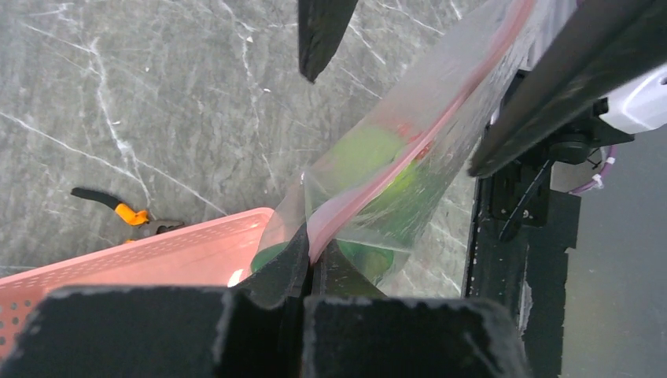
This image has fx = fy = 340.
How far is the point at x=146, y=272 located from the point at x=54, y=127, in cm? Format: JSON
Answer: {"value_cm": 21.3}
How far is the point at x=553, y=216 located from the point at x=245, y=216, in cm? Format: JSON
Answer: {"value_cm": 36.6}
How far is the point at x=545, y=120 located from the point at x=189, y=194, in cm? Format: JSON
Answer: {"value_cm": 39.2}
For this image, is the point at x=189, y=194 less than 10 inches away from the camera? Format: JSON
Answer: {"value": false}
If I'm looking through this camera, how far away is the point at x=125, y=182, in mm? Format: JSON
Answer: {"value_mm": 402}
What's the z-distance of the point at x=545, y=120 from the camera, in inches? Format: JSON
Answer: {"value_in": 3.1}
